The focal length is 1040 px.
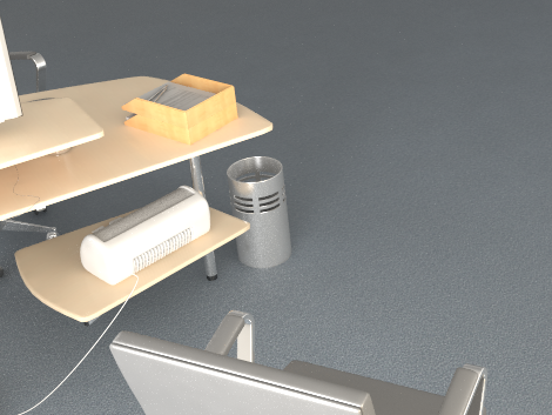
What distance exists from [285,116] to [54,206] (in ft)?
4.08

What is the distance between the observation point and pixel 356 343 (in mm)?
3500

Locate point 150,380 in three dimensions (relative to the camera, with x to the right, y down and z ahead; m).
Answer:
(-0.23, 0.31, 1.89)

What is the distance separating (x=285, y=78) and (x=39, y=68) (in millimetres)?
1841

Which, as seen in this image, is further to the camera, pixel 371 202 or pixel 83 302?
pixel 371 202

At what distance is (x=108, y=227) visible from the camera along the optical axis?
136 inches

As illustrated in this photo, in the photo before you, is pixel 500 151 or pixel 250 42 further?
pixel 250 42

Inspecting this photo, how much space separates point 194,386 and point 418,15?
4.65 metres

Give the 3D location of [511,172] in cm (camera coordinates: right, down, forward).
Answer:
(98, -15, 440)

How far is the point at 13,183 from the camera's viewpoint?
10.3ft

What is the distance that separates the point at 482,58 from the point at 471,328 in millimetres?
2343

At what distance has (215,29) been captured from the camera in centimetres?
630

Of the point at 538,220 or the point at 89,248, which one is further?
the point at 538,220

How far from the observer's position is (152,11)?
22.1 feet

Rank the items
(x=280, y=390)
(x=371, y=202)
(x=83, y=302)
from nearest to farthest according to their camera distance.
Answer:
(x=280, y=390) → (x=83, y=302) → (x=371, y=202)

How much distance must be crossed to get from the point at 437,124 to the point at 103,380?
7.06 ft

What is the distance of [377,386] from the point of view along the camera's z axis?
97.4 inches

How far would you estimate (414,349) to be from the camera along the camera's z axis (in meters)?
3.44

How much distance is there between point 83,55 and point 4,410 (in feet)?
10.5

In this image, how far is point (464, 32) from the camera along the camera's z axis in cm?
583

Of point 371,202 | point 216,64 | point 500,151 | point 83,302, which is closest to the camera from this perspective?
point 83,302

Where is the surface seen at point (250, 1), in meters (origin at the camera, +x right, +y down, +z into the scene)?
(-0.16, -1.33, 6.69)

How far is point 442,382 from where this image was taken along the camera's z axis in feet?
10.8
